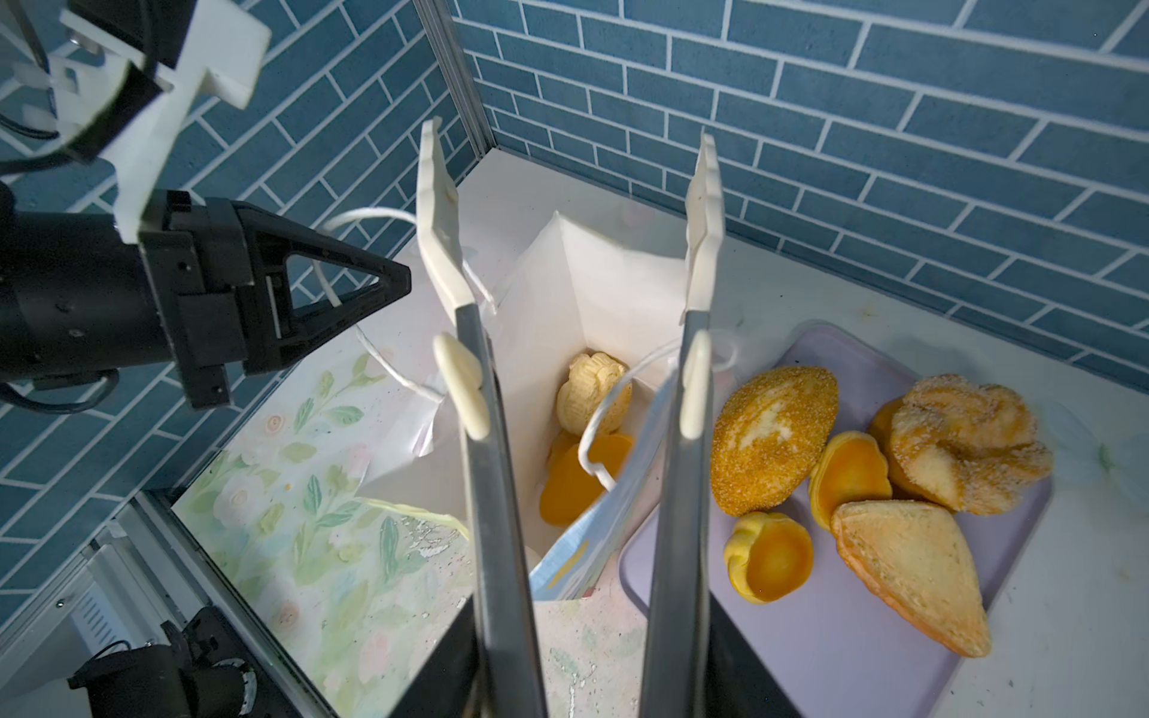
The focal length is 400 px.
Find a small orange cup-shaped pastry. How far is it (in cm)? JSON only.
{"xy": [847, 477], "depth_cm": 39.0}
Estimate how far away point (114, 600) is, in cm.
49.9
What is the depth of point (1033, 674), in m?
0.35
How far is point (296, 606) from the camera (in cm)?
46.6
